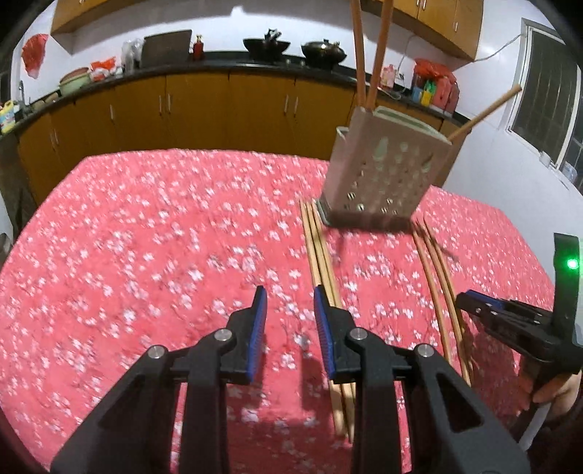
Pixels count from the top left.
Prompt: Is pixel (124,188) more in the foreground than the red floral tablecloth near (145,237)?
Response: No

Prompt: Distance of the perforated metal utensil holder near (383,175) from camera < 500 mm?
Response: Yes

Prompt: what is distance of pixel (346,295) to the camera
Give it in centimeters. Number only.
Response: 20.0

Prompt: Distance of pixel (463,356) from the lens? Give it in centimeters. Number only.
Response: 15.9

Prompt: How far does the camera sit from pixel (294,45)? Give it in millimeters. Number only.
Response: 1229

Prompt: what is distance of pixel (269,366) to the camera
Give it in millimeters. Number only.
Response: 144

